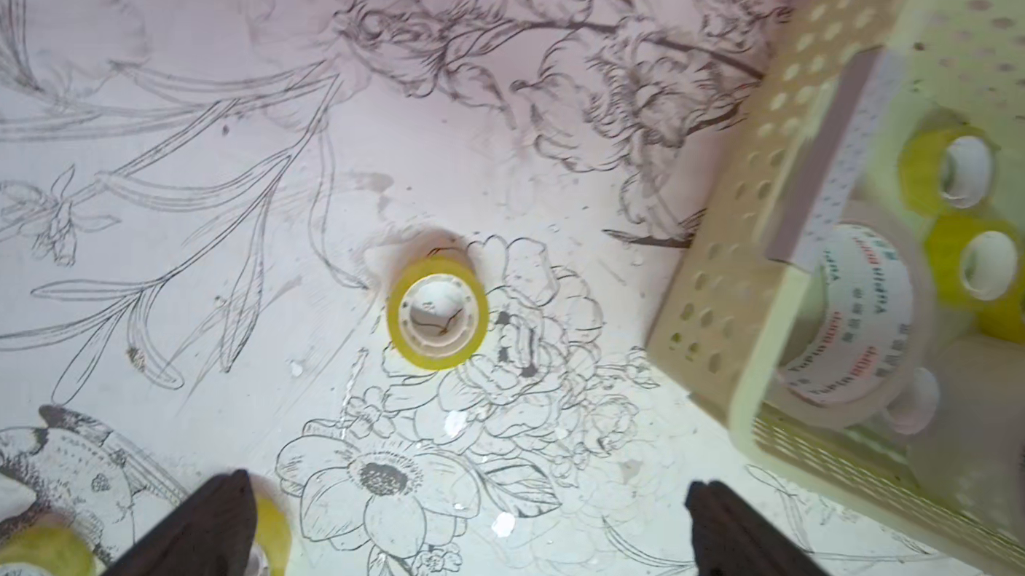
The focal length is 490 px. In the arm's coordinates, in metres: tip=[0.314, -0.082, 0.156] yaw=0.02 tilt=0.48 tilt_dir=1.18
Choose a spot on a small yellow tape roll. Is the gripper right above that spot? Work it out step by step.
Small yellow tape roll: at (438, 304)
Spot straight below the gripper: (412, 338)
Offset right in the picture ≈ 0.013 m
Offset up in the picture ≈ 0.012 m
Picture right, in the arm's axes = (cos(yaw), sin(yaw)) = (cos(0.02), sin(0.02)) = (1.000, 0.020)
Picture up, in the arm's axes = (-sin(yaw), cos(yaw)) = (-0.020, 1.000)
Move = offset right × picture right + offset up × picture up = 0.013 × (1.000, 0.020) + 0.012 × (-0.020, 1.000) = (0.013, 0.012) m
New position = tip + move = (0.314, -0.082) + (0.013, 0.012) = (0.327, -0.070) m
Distance to move = √(0.013² + 0.012²) = 0.018 m
Lined up (within 0.02 m)? 0.018 < 0.02, so yes
